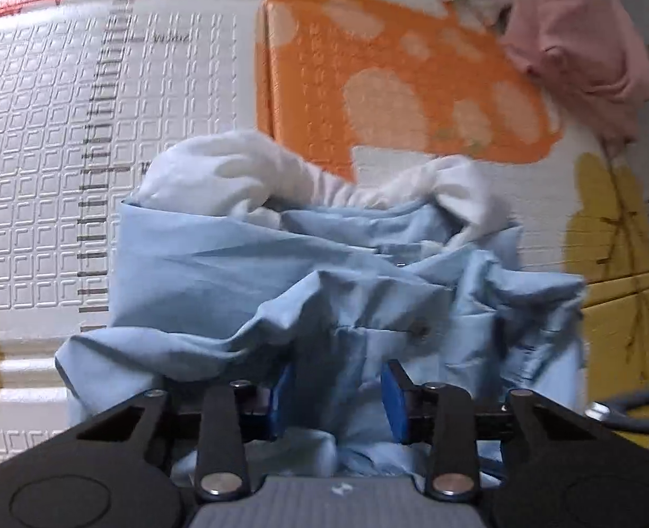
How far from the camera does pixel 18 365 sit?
6.79 inches

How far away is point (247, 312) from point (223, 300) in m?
0.01

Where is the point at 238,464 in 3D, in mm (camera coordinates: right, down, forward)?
(-15, 34, 61)

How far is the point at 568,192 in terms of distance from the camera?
36.8 cm

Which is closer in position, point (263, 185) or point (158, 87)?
point (263, 185)

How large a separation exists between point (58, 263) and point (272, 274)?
132 millimetres

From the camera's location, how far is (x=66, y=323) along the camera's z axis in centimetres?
18.8

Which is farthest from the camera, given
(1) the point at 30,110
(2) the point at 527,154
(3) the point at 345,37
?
(2) the point at 527,154

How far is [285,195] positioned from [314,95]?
9.7 cm

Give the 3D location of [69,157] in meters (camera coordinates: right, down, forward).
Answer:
(-0.160, -0.066, 0.204)

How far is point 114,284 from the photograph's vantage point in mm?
173

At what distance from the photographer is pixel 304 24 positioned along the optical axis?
28.3 cm

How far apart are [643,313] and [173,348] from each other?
0.56m

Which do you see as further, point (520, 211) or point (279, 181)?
point (520, 211)

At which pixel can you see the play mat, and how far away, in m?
(73, 119), 0.207 m

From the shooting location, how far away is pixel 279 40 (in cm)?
27.1

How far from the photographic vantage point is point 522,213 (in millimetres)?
331

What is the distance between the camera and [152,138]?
8.85 inches
